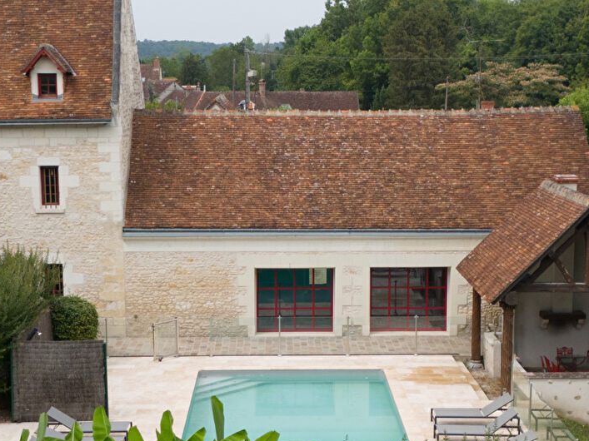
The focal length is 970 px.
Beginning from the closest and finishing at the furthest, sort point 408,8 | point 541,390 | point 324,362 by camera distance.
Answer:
point 541,390 → point 324,362 → point 408,8

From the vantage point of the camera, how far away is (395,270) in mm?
22823

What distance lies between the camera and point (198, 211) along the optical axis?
884 inches

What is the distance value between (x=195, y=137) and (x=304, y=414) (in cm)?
866

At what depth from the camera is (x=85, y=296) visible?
22.3 m

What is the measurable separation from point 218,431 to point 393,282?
1231 cm

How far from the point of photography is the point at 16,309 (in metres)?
17.6

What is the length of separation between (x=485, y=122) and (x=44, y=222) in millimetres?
11390

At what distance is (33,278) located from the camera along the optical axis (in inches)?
743

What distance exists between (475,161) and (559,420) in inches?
413

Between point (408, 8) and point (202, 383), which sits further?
point (408, 8)

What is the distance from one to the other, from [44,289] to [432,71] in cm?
5923

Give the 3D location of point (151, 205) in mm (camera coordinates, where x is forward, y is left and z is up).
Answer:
(22585, 3348, 335)

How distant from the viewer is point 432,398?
62.0 ft

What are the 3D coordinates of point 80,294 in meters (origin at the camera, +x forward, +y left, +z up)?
(22.29, 4.96, -1.73)

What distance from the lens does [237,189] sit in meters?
23.1

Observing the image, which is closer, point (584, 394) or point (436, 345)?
point (584, 394)

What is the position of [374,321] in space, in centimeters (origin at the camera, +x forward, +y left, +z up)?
(2277, -189, -240)

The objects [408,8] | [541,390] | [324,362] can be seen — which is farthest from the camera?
[408,8]

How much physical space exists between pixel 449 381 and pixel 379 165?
6.15 m

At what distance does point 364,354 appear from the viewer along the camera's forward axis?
2253 centimetres

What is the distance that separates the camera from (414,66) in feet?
249

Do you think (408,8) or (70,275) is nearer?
(70,275)
